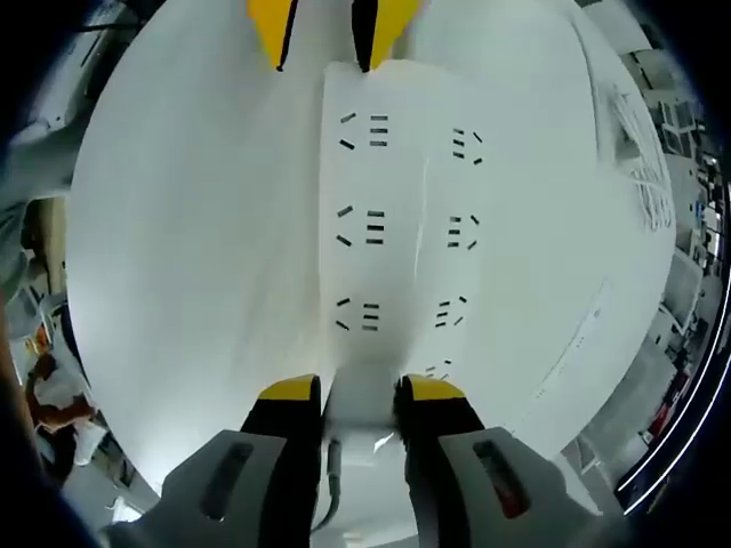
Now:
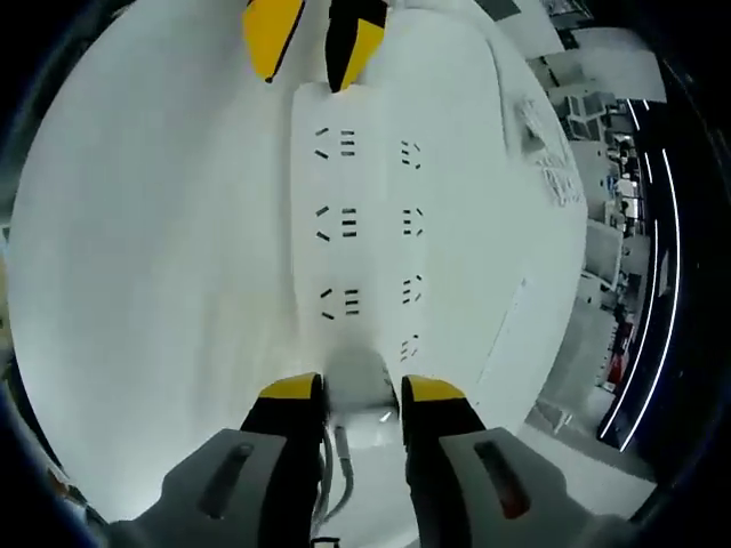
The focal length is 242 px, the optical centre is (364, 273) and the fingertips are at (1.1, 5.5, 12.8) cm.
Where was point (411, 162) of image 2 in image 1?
[468, 156]
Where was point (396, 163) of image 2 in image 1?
[444, 157]
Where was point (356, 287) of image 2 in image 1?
[378, 301]
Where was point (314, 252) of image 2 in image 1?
[334, 257]
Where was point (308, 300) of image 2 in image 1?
[328, 307]
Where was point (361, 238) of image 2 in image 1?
[388, 246]
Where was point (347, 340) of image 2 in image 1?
[361, 357]
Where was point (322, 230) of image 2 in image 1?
[343, 233]
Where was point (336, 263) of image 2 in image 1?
[357, 271]
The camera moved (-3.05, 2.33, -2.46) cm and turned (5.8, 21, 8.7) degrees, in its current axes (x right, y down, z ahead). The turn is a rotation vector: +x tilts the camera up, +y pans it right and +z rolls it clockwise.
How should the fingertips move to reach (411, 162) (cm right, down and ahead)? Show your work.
Match in image 1: (468, 156)
Lens distortion: too large to triangulate
Depth ≈ 16.3 cm
Right of the camera ≈ 3.5 cm
Down from the camera ≈ -8.2 cm
Offset = (right, down, depth) - fingertips = (3.5, -8.2, 16.3) - (1.1, 5.5, 12.8) = (2.4, -13.7, 3.5) cm
Is that point where the fingertips would close? no
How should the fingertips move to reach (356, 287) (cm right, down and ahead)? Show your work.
Match in image 1: (378, 301)
Lens distortion: small
Corrected for the turn = (378, 301) rotated by (-5.8, -21, -8.7) degrees = (293, 333)
Shift in x = 293 - 356 = -63 px
Pixels from centre = 293 - 364 = -71 px
Depth = (focal length · move right - pixels from centre · move ahead) / shift = (242 · (-3.05) - (-71) · (-2.46)) / (-63) = (-738.1 - 174.66) / (-63) = -912.76 / (-63) = 14.5 cm
Right of the camera = (x - centre x) · depth / focal length = (356 - 364) · 14.5 / 242 = -0.5 cm
Down from the camera = (y - centre y) · depth / focal length = (287 - 273) · 14.5 / 242 = 0.8 cm
Offset = (right, down, depth) - fingertips = (-0.5, 0.8, 14.5) - (1.1, 5.5, 12.8) = (-1.6, -4.7, 1.7) cm
Is that point where the fingertips would close? no
